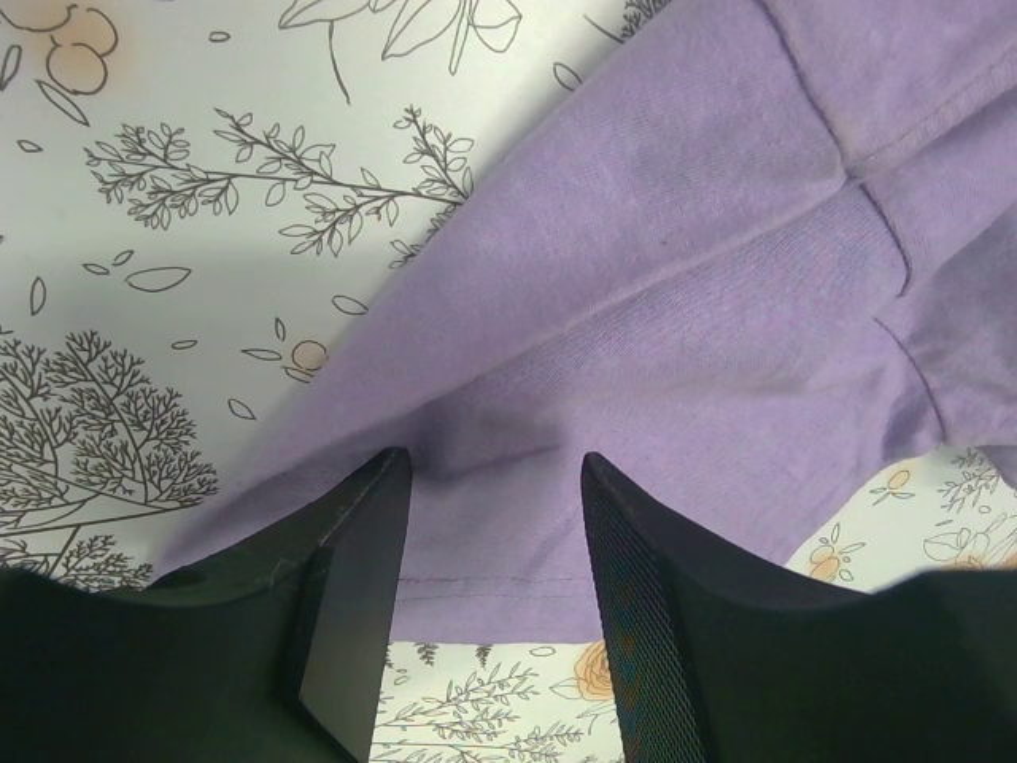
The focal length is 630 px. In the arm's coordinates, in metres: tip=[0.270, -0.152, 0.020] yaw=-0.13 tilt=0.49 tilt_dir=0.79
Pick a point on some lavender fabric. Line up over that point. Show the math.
Lavender fabric: at (715, 271)
Going straight down, the gripper lands at: (485, 453)
Error right in the picture ≈ 0.052 m
Error up in the picture ≈ 0.044 m
Picture right, in the arm's axes = (cos(yaw), sin(yaw)) = (cos(-0.13), sin(-0.13)) = (0.992, -0.130)
Picture up, in the arm's axes = (-sin(yaw), cos(yaw)) = (0.130, 0.992)
Move = error right × picture right + error up × picture up = 0.052 × (0.992, -0.130) + 0.044 × (0.130, 0.992) = (0.057, 0.037) m
Target = tip + move = (0.270, -0.152) + (0.057, 0.037) = (0.327, -0.115) m
Length of the move = √(0.057² + 0.037²) = 0.068 m
Lined up already (within 0.02 m)? 0.068 ≥ 0.02, so no
